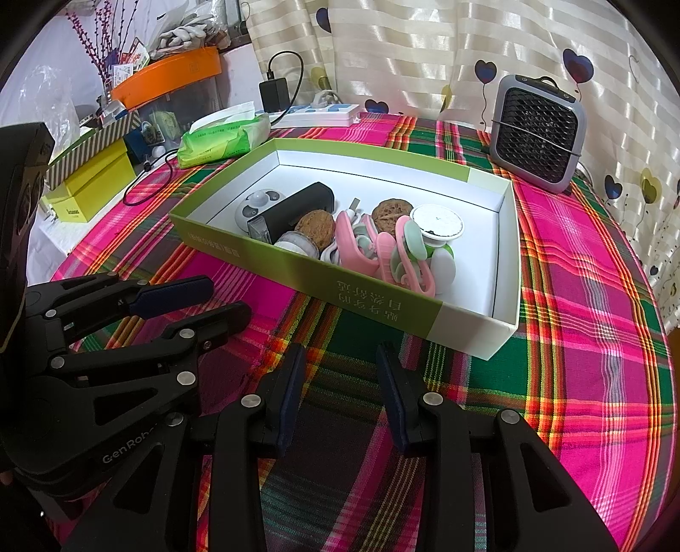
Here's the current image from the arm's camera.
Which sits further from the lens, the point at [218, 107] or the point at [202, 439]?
the point at [218, 107]
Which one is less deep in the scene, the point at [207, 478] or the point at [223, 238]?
the point at [207, 478]
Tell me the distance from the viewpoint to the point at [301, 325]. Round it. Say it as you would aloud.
fourteen centimetres
